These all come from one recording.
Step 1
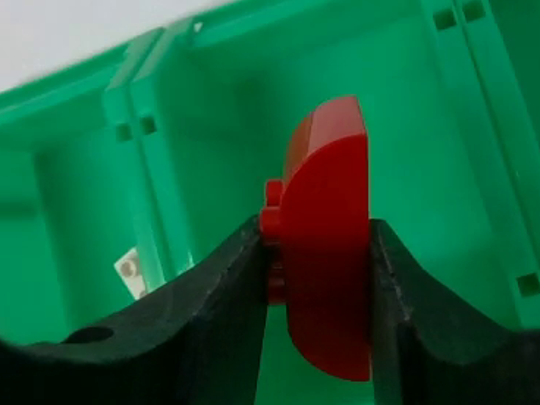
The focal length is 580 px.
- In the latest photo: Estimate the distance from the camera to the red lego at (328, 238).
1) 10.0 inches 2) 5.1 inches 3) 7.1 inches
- 2
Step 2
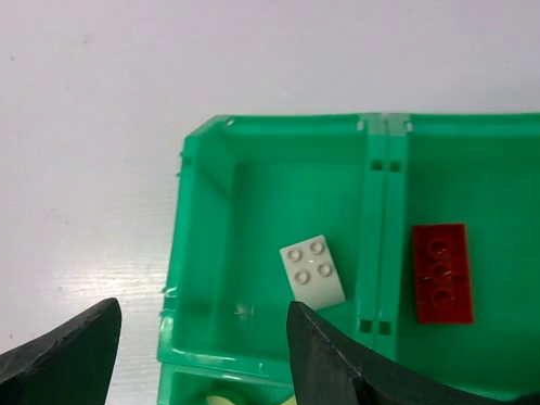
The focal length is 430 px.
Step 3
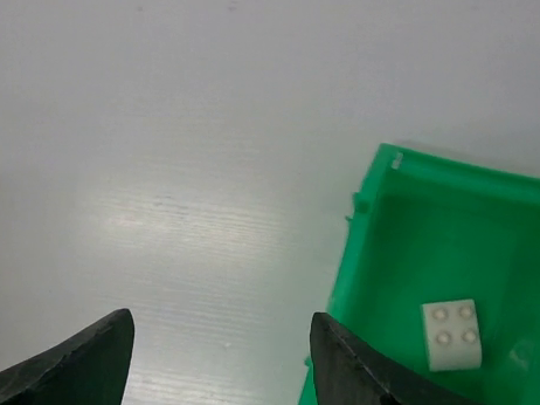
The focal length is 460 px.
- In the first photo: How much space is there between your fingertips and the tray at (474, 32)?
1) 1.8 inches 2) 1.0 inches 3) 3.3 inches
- 3
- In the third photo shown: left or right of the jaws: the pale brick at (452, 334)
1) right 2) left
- 1
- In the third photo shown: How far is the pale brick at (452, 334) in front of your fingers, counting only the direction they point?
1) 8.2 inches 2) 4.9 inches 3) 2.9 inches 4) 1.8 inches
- 3
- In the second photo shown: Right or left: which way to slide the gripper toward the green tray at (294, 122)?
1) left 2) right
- 2
